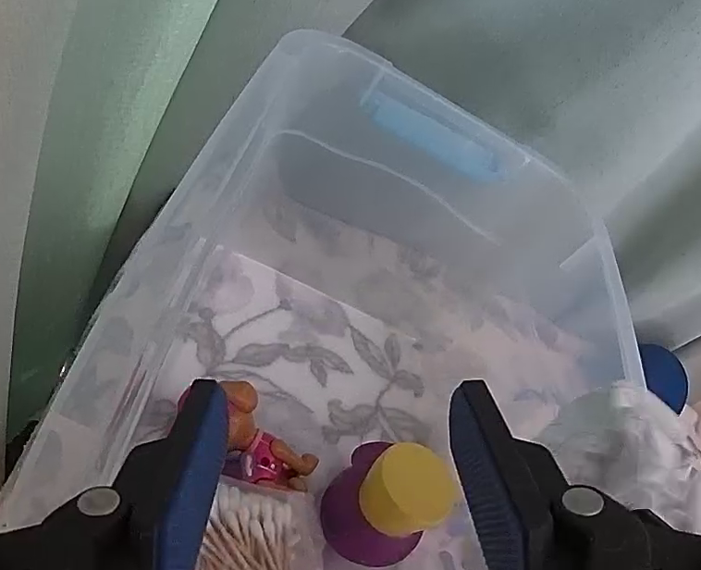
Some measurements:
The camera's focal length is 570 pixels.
How much distance separates the camera from the spot at pixel (276, 513)?
roughly 27.8 centimetres
What is the depth value of the spot at pixel (473, 158)?
roughly 32.0 centimetres
Is distance camera to the spot at pixel (247, 74) smaller than 10 centimetres? True or false?
false
please estimate depth for the spot at pixel (256, 219)
roughly 37.9 centimetres
How distant is the spot at pixel (247, 74) from the spot at pixel (228, 291)?
roughly 13.5 centimetres
From the camera, how far is the spot at pixel (228, 291)?
roughly 35.4 centimetres
Depth estimate for the spot at pixel (342, 456), please.
roughly 32.2 centimetres
what depth is the spot at pixel (515, 102) at
roughly 33.0 centimetres
